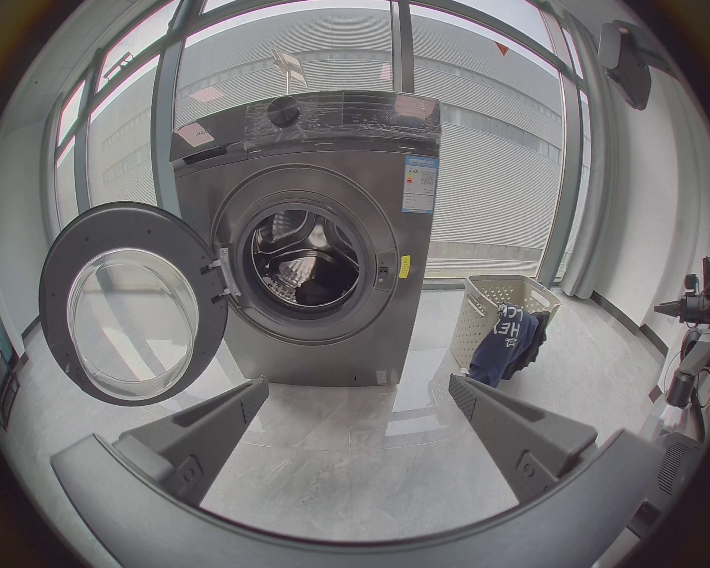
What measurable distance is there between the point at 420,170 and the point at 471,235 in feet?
3.79

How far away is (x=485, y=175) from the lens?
1023 mm

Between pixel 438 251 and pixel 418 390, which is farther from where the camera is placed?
pixel 438 251

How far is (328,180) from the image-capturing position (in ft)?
1.12

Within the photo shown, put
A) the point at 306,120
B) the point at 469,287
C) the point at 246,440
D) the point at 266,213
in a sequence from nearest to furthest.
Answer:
the point at 306,120, the point at 266,213, the point at 246,440, the point at 469,287

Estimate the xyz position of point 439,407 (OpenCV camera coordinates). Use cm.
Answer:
(30.0, 43.6, 57.1)

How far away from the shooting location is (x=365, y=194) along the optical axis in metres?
0.35

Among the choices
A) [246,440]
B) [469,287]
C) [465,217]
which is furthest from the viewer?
[465,217]

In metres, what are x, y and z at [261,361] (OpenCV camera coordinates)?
(-0.314, 0.265, 0.585)

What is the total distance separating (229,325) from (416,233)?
22.65 inches

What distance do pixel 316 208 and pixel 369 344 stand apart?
0.39m

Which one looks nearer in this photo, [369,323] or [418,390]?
[369,323]

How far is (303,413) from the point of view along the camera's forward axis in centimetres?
56.2

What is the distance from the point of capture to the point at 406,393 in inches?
24.94

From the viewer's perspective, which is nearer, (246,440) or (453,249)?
(246,440)

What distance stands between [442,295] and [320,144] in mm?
1203

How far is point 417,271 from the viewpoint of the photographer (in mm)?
431

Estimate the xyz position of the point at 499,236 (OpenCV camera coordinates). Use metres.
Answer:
(1.106, -0.361, 1.234)

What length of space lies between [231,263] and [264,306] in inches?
5.48

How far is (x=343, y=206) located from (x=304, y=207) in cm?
7.8

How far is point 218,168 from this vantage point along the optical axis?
1.019 ft

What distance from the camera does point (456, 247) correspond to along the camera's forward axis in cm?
127.0

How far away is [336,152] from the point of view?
312mm
